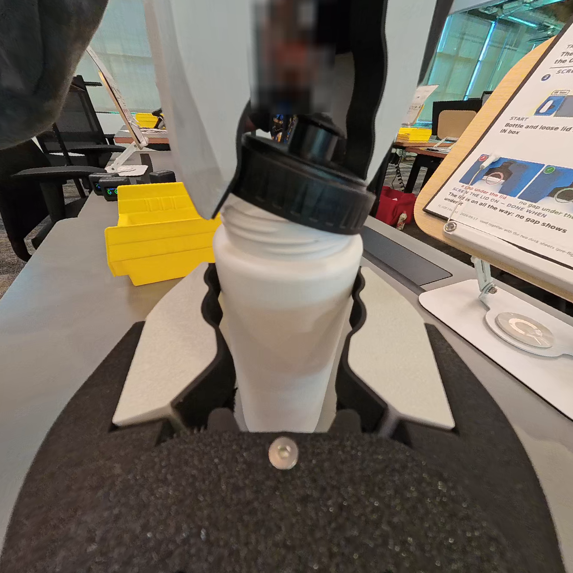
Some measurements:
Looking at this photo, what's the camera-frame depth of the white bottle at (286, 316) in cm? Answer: about 10.4 cm
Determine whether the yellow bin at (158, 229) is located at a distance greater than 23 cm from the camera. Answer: yes
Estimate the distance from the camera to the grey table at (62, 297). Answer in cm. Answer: about 34.6 cm
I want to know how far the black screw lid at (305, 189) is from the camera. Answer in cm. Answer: about 7.8 cm
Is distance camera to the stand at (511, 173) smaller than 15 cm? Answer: no
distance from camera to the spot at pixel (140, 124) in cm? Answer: about 209.9 cm
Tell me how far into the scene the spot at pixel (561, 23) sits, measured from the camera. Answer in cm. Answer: about 436.7 cm
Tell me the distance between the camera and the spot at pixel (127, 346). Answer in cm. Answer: about 7.7 cm
